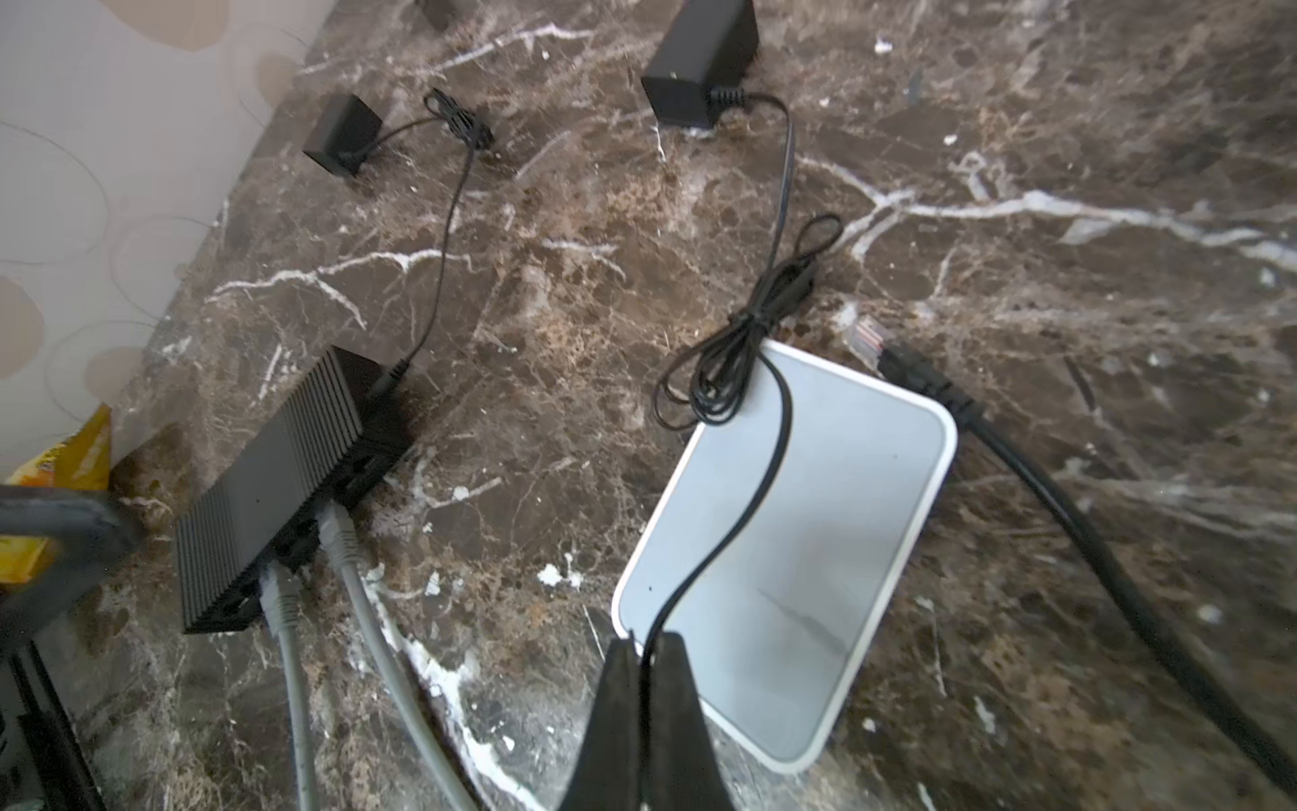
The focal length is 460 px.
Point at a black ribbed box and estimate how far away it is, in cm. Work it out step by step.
Position in the image: (326, 449)
Edge pixels: (182, 610), (359, 408)
Apparent size = sqrt((359 - 182)^2 + (610 - 408)^2) = 269 px
Real size ≈ 13.8 cm
Depth = focal length * real size / apparent size = 460 * 13.8 / 269 = 23.6 cm
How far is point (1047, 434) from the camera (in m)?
0.134
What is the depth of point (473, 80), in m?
0.323
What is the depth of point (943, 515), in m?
0.139
